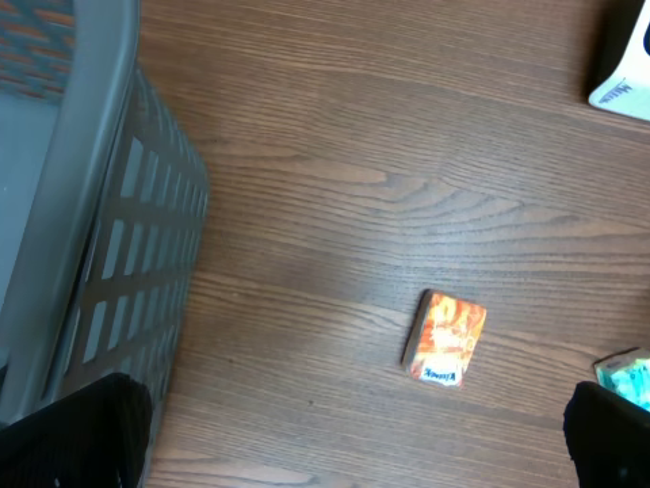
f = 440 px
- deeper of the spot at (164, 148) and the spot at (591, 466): spot at (164, 148)
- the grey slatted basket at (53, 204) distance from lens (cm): 12.0
